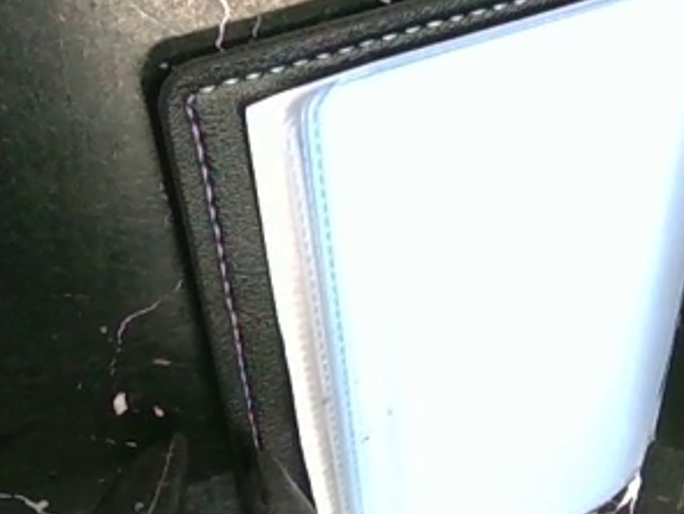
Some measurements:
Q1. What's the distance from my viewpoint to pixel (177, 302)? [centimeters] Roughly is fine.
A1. From where the picture was taken, pixel (177, 302) is about 13 cm away.

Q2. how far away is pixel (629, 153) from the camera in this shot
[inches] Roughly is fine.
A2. The distance between the lens and pixel (629, 153) is 5 in.

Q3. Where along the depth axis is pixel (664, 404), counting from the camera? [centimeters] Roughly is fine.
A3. Measured from the camera, pixel (664, 404) is 17 cm away.

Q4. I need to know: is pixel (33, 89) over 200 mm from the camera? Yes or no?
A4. No

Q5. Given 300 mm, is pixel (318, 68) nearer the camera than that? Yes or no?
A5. Yes

